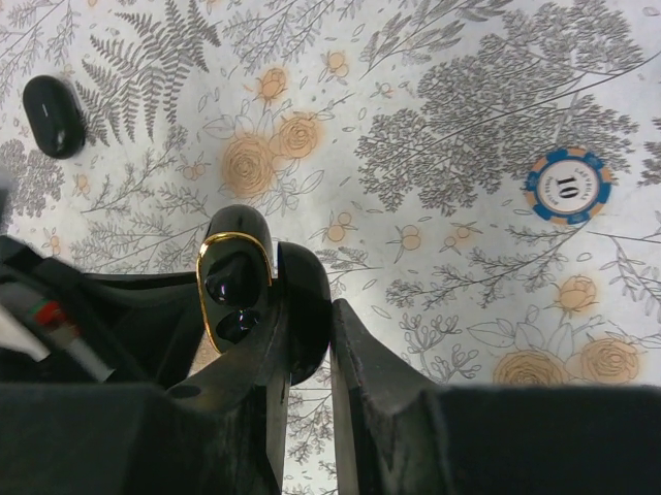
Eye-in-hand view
The spot at (469, 166) is how far from the spot at (598, 260) in centimetres? No need to be exact. Return JSON.
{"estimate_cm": 8}
How much distance separates the camera from the spot at (469, 166) in centimetres? No need to be exact. Return JSON.
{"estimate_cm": 26}
Between the spot at (260, 285) and the spot at (432, 108), which is at greater depth? Return JSON.
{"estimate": "spot at (432, 108)"}
